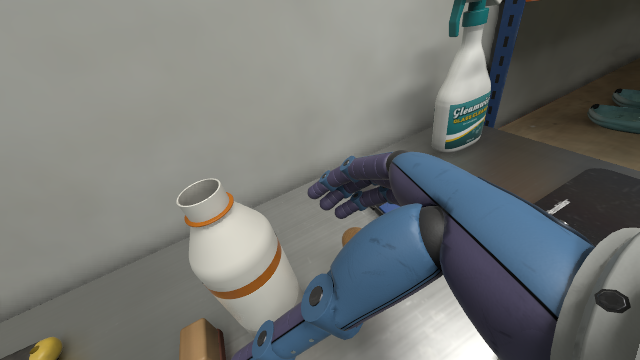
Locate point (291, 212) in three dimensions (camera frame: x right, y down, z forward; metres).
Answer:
(-0.050, 0.058, 0.416)

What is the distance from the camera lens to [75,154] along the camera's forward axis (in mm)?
309

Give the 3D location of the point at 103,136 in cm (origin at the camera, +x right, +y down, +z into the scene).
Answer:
(-28.8, -5.8, 31.2)

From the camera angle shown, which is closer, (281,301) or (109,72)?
(281,301)

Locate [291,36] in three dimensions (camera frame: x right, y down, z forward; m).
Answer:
(-0.043, -0.215, 0.352)

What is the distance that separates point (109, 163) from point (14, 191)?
10.6cm

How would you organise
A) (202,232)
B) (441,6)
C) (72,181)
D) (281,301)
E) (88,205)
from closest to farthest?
(202,232) → (281,301) → (72,181) → (88,205) → (441,6)

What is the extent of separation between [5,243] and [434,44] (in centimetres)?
76.3

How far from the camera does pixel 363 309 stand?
88 millimetres

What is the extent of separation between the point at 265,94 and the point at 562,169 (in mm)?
482

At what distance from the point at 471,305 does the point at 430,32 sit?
1.740 feet

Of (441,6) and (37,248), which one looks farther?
(441,6)

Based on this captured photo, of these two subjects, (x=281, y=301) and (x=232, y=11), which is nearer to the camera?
(x=281, y=301)

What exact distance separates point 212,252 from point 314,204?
0.26 meters

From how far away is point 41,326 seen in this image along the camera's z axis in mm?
332

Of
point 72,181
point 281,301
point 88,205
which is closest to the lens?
point 281,301

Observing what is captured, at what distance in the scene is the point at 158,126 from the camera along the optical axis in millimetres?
334

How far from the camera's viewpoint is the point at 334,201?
0.22m

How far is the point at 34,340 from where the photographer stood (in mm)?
316

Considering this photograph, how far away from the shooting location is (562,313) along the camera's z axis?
0.155ft

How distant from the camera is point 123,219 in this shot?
0.37 metres

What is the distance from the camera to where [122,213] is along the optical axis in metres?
0.37

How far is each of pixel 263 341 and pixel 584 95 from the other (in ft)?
3.59
